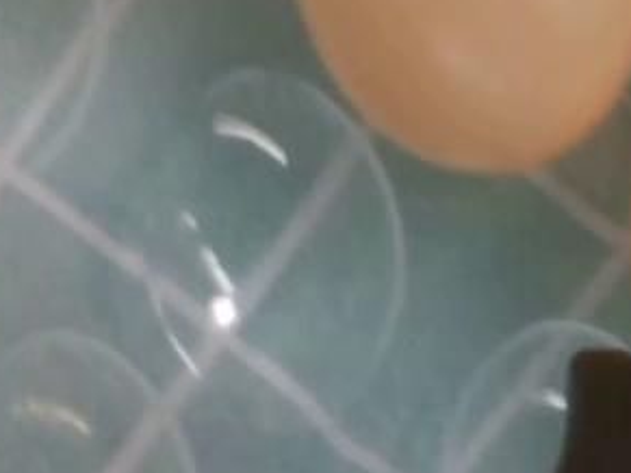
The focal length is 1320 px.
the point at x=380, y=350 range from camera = 7.9 inches
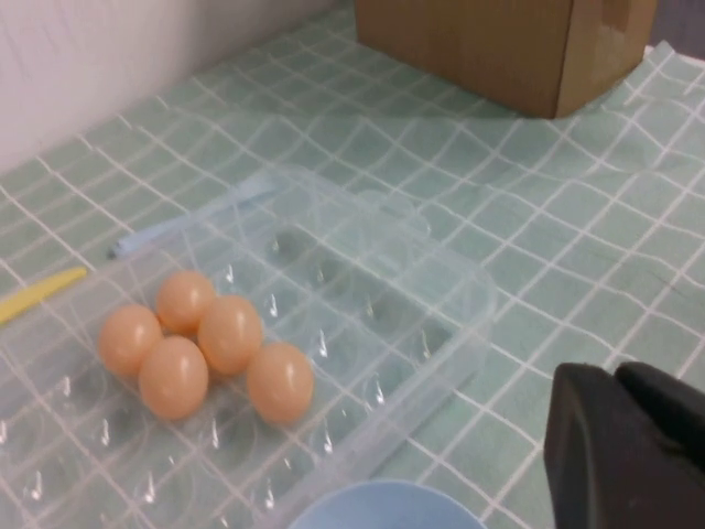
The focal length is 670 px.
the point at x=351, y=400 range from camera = 17.3 inches
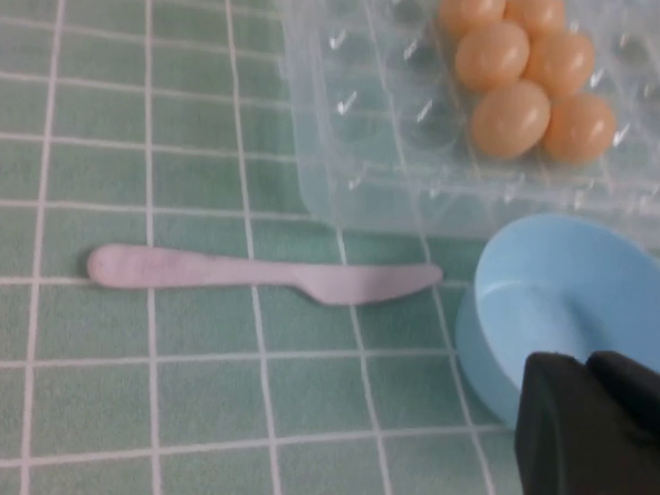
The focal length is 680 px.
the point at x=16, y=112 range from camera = 13.1 inches
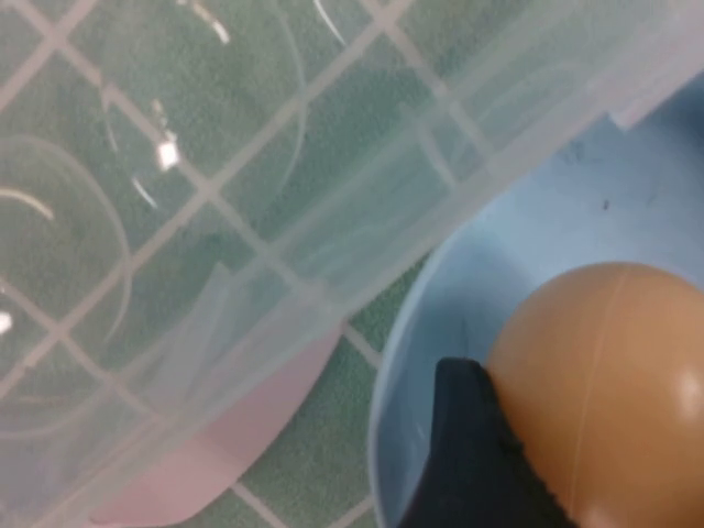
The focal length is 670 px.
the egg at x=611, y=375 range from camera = 4.1 inches
